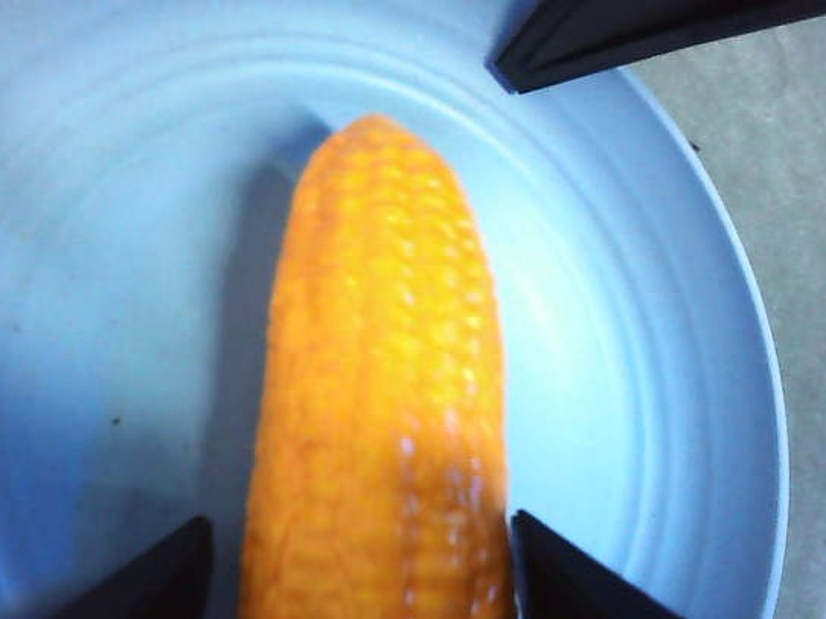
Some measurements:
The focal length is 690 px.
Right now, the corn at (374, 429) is 23 millimetres from the gripper tips.
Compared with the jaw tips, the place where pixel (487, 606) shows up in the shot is lower.
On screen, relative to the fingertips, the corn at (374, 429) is higher.
